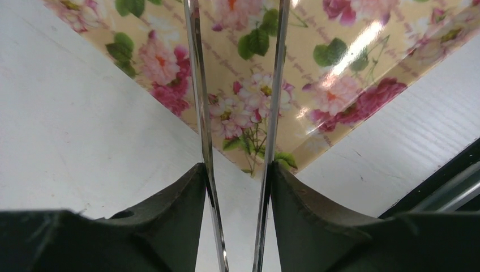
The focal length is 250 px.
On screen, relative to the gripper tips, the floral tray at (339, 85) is higher.
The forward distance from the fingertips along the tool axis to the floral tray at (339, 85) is 5.6 centimetres.
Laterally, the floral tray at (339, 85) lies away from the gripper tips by 7.1 centimetres right.
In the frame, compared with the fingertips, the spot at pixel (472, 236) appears lower.
